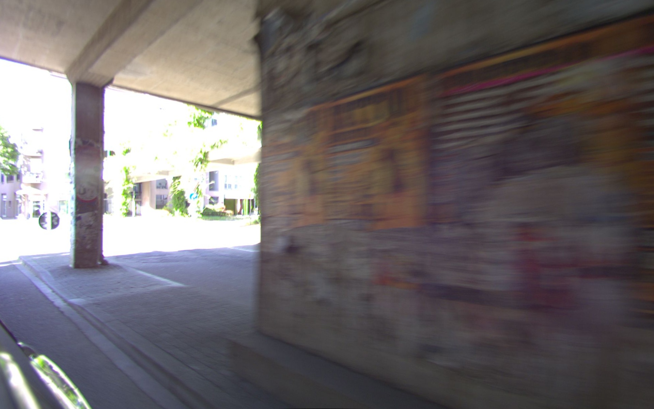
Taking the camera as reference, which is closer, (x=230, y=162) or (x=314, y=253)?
(x=314, y=253)

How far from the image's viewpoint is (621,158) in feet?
4.55

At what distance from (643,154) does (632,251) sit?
373mm

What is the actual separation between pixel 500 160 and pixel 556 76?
0.41 metres

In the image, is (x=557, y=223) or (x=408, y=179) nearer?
(x=557, y=223)

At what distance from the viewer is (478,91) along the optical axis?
1732 millimetres

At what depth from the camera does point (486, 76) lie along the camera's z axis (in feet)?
5.66

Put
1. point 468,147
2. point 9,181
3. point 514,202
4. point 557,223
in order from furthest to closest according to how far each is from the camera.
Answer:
point 9,181 > point 468,147 > point 514,202 > point 557,223

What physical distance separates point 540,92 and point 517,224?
60 cm

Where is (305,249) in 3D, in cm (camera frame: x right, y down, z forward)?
(-62, 171, 1289)

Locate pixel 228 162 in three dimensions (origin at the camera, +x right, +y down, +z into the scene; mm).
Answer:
(-7403, -3169, 26808)

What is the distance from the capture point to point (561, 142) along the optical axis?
4.99 ft

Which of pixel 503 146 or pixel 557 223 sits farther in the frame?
pixel 503 146

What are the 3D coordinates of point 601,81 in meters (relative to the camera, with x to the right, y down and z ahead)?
(1.16, -0.49, 1.41)

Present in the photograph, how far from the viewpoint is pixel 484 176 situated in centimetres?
174

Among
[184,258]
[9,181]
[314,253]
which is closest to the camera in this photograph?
[184,258]

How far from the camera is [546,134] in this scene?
1544mm

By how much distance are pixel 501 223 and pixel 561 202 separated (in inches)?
10.2

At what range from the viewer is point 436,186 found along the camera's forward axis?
1906mm

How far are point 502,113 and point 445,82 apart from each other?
13.8 inches

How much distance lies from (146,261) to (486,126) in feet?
33.5

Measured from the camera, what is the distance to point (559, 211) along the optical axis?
1514 millimetres

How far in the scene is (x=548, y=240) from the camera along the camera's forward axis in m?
1.55
